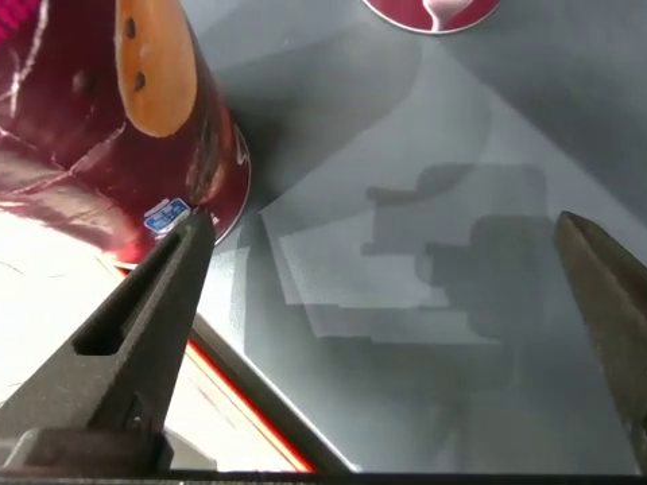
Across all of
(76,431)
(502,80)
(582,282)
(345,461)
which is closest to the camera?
(76,431)

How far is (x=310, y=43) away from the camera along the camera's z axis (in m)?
0.18

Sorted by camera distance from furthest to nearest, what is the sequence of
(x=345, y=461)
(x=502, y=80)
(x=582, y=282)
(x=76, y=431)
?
(x=502, y=80) → (x=345, y=461) → (x=582, y=282) → (x=76, y=431)

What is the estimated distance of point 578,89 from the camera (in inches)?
6.91

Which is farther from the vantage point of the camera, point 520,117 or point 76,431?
point 520,117

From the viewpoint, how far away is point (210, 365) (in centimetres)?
15.3

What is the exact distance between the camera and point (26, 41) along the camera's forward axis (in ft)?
0.21

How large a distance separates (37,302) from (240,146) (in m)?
0.09

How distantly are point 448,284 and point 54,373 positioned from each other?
12.2cm

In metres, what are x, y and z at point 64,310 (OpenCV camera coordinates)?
(-0.092, 0.024, 0.163)

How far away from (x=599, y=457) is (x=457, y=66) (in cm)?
15.3

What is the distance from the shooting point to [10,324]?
16.4 centimetres

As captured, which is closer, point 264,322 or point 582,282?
point 582,282

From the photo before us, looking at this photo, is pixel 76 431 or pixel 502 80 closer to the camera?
pixel 76 431

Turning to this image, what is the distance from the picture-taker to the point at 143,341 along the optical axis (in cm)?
8.4

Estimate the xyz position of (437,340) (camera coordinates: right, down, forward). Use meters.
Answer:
(0.040, 0.035, 0.154)

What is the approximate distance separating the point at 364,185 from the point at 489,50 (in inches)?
3.12

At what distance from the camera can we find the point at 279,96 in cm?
17.4

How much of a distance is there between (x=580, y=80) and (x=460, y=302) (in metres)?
0.11

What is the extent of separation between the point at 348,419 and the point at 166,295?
0.08m

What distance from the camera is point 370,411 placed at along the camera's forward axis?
0.15m

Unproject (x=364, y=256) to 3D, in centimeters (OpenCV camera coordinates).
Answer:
(1.5, 0.5, 16.0)

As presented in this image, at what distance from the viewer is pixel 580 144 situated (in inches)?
6.71
